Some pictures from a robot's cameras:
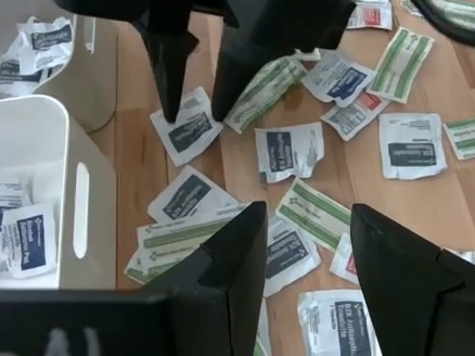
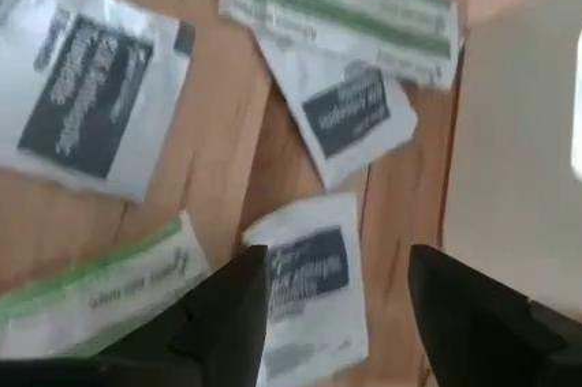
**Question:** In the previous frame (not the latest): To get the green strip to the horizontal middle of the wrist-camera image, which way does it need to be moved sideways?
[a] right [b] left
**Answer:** b

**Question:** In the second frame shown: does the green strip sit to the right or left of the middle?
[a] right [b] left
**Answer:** b

